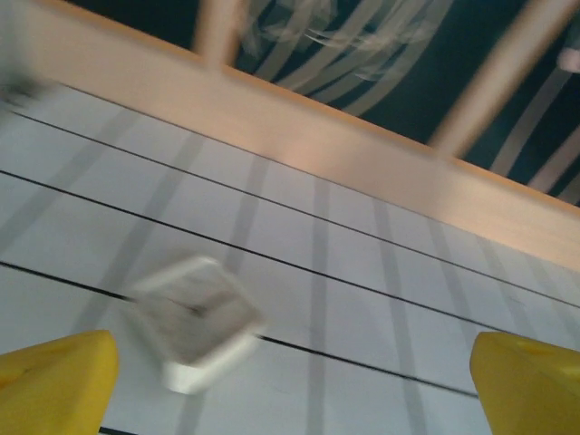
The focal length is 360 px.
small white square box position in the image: (195, 322)
